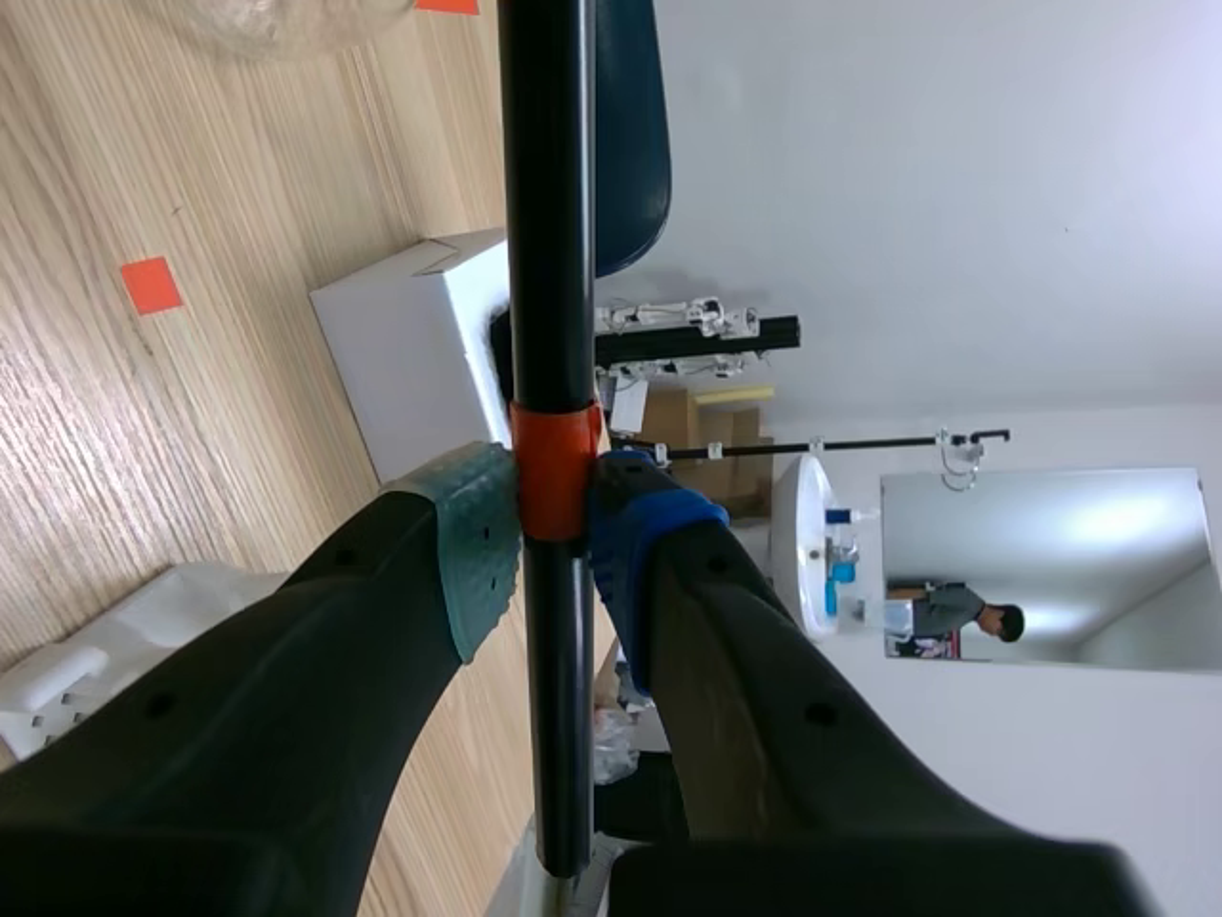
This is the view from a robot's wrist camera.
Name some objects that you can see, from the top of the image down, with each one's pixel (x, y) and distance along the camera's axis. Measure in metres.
dark blue chair: [632, 174]; 0.656 m
orange tape square: [151, 287]; 0.279 m
white box: [407, 333]; 0.345 m
white sink: [802, 495]; 2.223 m
mirror: [1087, 568]; 2.287 m
white power strip: [54, 688]; 0.220 m

